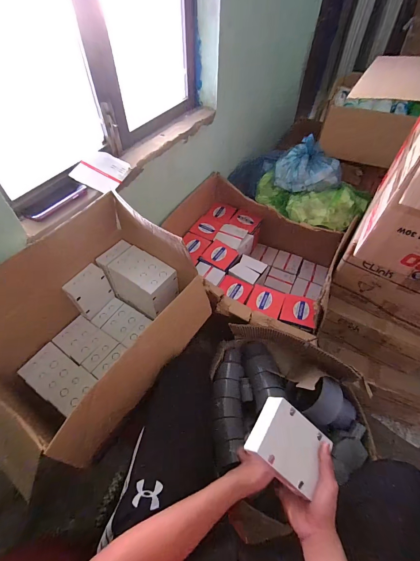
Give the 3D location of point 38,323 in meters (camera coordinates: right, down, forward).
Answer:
(-0.438, 0.109, 0.706)

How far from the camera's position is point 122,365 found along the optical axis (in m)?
0.581

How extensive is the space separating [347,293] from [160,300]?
1.990 feet

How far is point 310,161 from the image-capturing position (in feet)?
3.601

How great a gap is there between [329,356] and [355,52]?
255.9cm

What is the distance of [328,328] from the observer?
3.208ft

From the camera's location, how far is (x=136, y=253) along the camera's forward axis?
31.34 inches

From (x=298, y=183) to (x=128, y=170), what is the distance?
669 millimetres

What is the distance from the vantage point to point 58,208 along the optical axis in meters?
0.670

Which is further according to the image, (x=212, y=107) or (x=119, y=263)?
(x=212, y=107)

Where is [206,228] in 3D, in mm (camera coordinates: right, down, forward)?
(-17, -232, 1222)

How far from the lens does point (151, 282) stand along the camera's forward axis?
29.29 inches

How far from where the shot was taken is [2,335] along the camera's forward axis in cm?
62.0

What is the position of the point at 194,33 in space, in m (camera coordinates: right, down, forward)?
(-0.053, -0.820, 0.917)

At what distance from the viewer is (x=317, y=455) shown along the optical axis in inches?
19.15

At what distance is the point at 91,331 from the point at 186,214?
613 mm

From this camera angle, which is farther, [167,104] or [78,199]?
[167,104]

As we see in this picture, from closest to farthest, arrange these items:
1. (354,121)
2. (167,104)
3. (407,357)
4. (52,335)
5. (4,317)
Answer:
1. (4,317)
2. (52,335)
3. (407,357)
4. (167,104)
5. (354,121)

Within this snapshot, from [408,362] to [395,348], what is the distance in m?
0.067

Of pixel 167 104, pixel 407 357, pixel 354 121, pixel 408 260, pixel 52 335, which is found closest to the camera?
pixel 408 260

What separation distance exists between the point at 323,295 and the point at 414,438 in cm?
71.3

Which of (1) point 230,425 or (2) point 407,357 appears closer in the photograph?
(1) point 230,425

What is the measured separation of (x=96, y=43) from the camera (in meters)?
0.665
